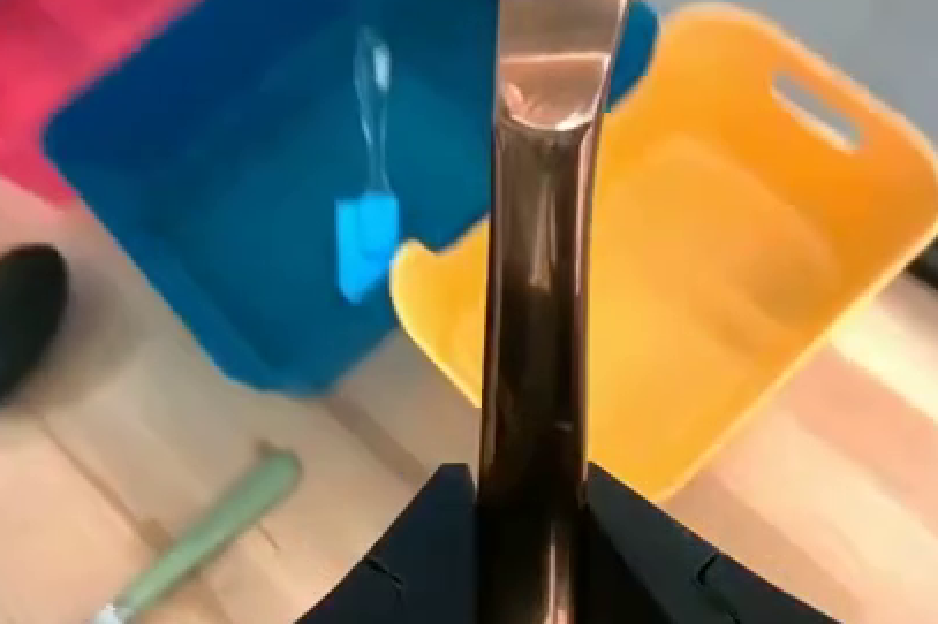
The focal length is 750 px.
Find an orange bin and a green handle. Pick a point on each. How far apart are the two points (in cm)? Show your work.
Orange bin: pixel (768, 176), depth ~ 36.7 cm
Green handle: pixel (270, 480), depth ~ 36.1 cm
Difference in the image plane ~ 28.4 cm
Depth difference = 36.7 - 36.1 = 0.6 cm
Straight-line distance = sqrt(difference in the image plane**2 + depth difference**2) = sqrt(28.4**2 + 0.6**2) = 28.4 cm
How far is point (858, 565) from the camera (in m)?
0.327
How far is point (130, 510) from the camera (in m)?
0.371
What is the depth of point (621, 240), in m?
0.378
